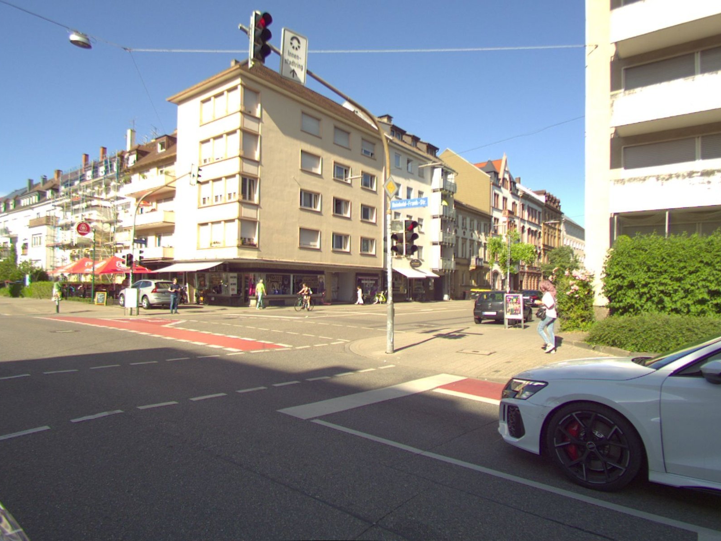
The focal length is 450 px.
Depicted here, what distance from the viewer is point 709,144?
15.1 meters

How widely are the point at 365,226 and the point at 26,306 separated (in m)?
25.3

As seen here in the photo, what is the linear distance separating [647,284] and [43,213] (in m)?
62.1

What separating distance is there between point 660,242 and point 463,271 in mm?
41656

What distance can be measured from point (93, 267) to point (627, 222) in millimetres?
34204

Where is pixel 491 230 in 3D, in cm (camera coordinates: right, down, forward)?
(1777, -529, 6218)

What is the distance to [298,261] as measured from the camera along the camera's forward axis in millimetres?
31835

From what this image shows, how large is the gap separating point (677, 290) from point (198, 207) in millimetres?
27042

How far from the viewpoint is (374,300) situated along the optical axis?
39.4 meters

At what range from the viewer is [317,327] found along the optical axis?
17070 millimetres

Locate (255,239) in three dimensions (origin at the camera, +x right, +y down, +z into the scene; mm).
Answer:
(-6843, -1971, 28971)

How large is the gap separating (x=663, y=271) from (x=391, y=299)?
97.1ft

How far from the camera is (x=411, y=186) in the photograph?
45.1 meters

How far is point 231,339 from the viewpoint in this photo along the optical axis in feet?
41.2

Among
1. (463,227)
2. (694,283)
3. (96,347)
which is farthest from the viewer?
(463,227)

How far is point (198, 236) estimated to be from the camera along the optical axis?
30243 millimetres

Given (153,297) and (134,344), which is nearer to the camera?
(134,344)

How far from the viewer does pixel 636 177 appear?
16.2 meters

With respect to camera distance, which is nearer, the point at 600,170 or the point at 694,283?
the point at 694,283

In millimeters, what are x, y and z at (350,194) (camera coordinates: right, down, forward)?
(-815, -6105, 37062)

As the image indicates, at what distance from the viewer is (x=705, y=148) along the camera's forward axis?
1515cm

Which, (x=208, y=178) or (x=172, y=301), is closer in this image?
(x=172, y=301)

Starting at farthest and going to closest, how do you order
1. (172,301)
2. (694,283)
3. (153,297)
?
(153,297), (172,301), (694,283)
